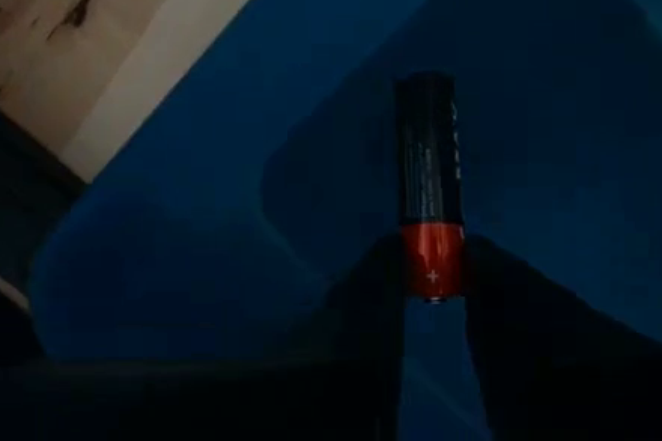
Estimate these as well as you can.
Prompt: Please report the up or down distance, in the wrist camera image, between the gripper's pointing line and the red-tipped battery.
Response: 0.023 m up

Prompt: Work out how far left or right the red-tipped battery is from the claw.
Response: 0.001 m left

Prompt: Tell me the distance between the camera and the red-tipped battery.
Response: ~0.104 m

